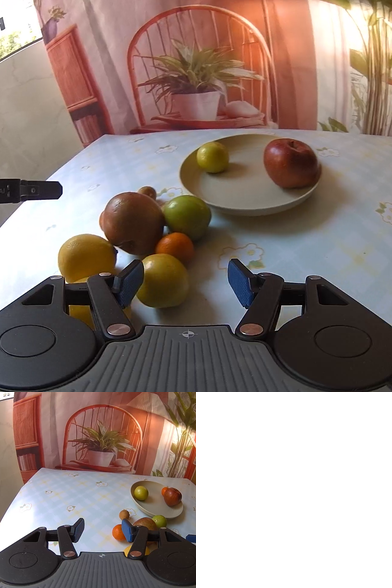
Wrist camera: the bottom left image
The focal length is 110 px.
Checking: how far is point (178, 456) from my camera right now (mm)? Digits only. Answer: 565
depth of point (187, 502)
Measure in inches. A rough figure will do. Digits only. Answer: 14
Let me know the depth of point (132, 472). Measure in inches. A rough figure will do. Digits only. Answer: 25
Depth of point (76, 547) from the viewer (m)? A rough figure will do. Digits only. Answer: 0.21
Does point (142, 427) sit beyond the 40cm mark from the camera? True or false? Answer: true
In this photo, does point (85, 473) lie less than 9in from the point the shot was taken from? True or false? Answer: false
